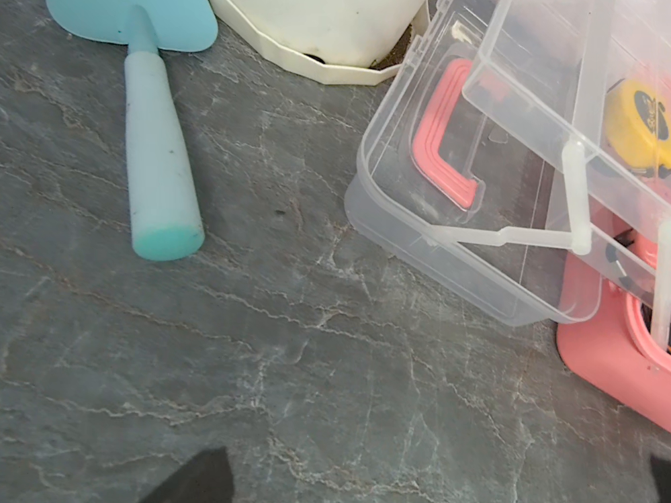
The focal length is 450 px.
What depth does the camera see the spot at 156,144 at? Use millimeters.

around 218 mm

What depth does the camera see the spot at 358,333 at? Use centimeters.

around 24.5 cm

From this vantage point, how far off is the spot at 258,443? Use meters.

around 0.214 m

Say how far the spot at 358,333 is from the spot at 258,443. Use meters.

around 0.066 m

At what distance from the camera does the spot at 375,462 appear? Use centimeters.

around 22.5 cm

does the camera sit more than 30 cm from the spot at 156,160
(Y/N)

N

